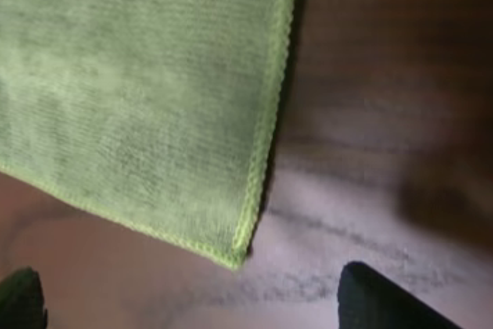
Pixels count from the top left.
Please estimate how far the green cloth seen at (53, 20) lies ahead of the gripper tips along its pointing axis. (Unit: metres)
0.086

To center the green cloth on the gripper's axis, what sideways and vertical motion is required? (Unit: metres) Use signs: + is right and down.
(-0.046, -0.043)

